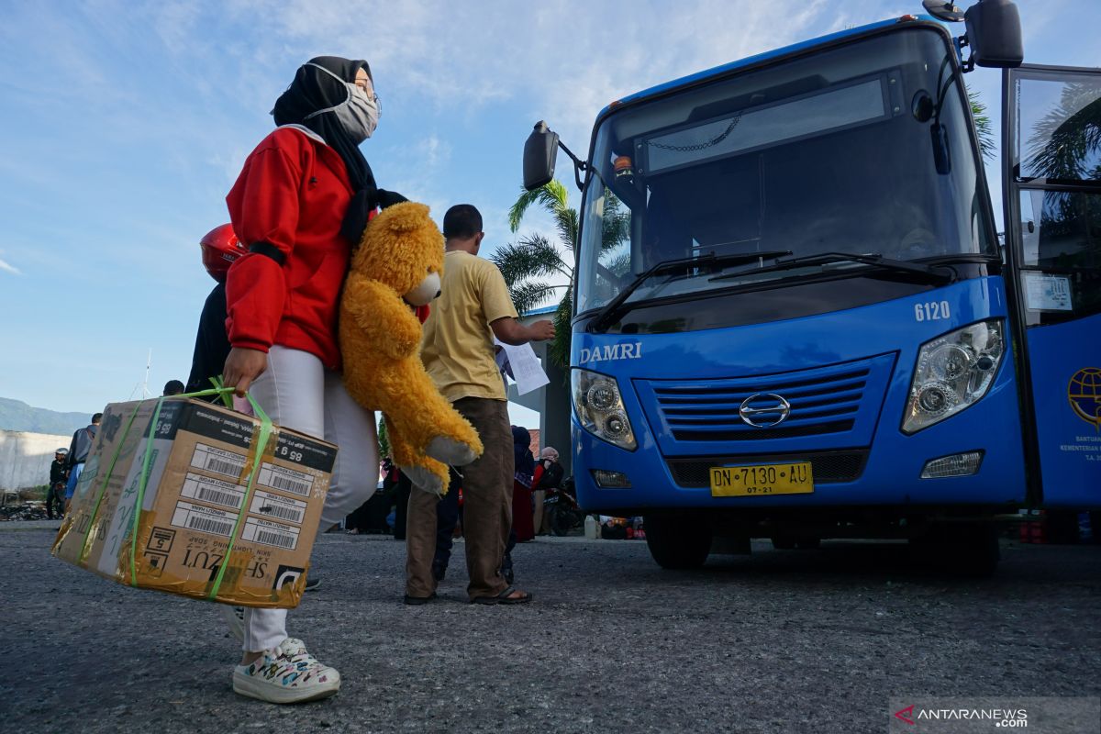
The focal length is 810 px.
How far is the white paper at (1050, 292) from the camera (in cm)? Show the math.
Opposite edges: (1025, 291), (1071, 291)
Physical size ≈ 23.2 cm
Size in pixels = 1071 − 1025 = 46 px
Distance = focal length × physical size ÷ size in pixels = 810 × 23.2 ÷ 46 = 408.5 cm
